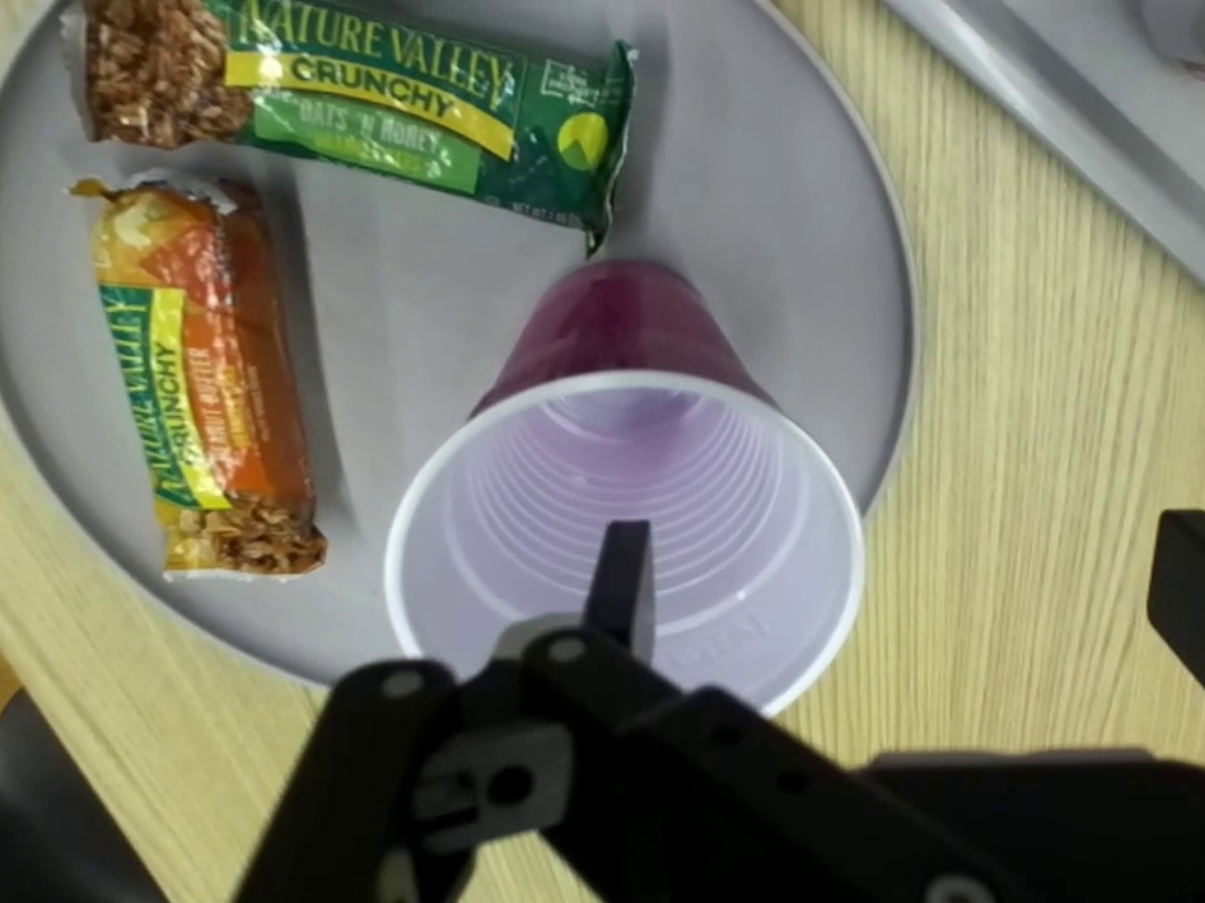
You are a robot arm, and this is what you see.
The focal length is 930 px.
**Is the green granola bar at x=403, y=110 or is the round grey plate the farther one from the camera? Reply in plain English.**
I'd go with the round grey plate.

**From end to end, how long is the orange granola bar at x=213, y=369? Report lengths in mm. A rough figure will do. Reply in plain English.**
Probably 116 millimetres.

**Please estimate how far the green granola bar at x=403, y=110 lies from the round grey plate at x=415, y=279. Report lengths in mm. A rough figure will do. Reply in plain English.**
58 millimetres or so.

